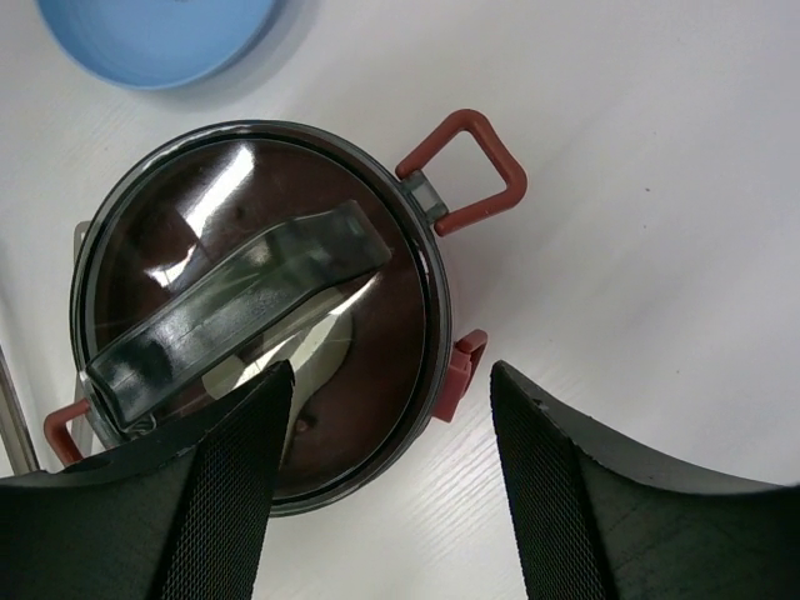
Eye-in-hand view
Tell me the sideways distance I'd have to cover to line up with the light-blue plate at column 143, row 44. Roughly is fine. Just about 7 in to the left.
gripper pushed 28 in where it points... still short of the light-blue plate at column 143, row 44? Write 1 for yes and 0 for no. 0
